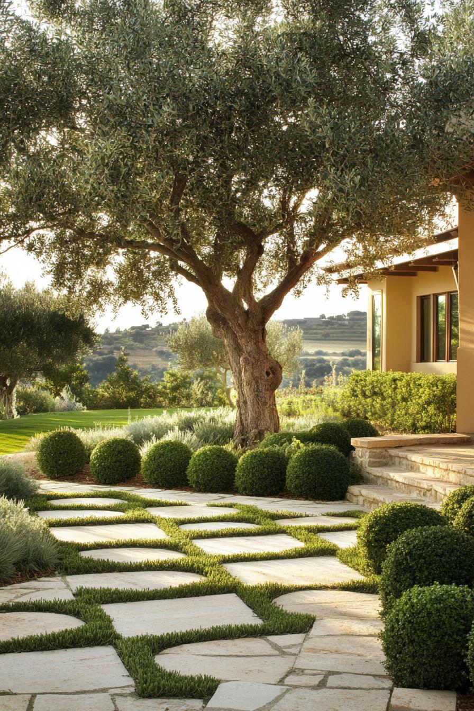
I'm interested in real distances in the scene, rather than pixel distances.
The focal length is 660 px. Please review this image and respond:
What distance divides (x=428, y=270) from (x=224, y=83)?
28.9ft

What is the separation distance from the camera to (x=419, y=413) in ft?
40.9

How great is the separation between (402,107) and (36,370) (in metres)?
15.9

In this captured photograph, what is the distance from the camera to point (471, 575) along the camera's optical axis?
3482 millimetres

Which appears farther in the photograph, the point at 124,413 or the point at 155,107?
the point at 124,413

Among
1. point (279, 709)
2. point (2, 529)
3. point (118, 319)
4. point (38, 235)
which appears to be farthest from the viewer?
point (118, 319)

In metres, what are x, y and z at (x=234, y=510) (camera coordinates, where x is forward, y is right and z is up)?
(7.20, -0.03, -1.69)

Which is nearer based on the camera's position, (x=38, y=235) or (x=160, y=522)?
(x=160, y=522)

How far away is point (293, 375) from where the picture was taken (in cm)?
2830

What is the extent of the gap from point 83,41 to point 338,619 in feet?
24.1

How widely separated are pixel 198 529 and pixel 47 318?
49.6 feet

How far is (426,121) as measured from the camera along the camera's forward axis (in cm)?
784

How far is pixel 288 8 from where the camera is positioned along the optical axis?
887 centimetres

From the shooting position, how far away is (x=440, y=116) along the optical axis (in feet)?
25.5

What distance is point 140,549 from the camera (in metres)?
5.50

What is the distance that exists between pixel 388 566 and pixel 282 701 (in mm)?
1155

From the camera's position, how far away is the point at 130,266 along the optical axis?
37.2 feet

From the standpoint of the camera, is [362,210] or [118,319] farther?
[118,319]

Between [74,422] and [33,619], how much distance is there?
42.9 ft

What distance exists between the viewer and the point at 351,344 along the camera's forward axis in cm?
3991

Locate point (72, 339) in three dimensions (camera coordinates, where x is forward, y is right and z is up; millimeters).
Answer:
(20500, -5096, 501)

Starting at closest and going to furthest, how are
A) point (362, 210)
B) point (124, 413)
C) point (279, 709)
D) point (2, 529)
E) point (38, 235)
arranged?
point (279, 709) < point (2, 529) < point (362, 210) < point (38, 235) < point (124, 413)

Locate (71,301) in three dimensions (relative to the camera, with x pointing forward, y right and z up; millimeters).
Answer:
(11578, -2897, 941)
